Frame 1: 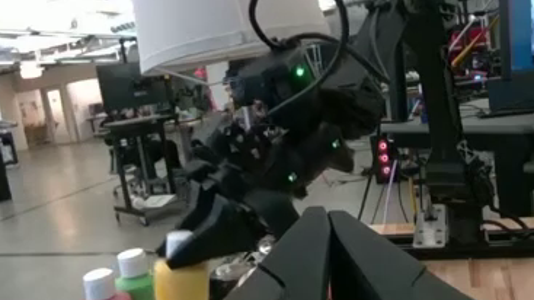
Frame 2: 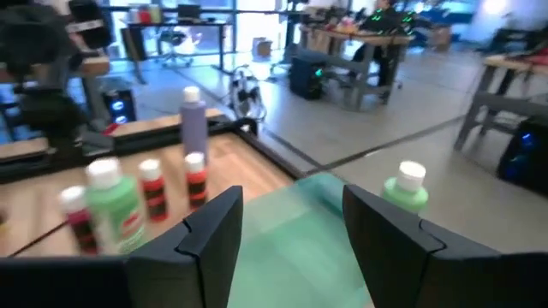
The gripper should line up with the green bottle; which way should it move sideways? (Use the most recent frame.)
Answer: right
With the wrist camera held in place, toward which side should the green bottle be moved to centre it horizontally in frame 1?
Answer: right
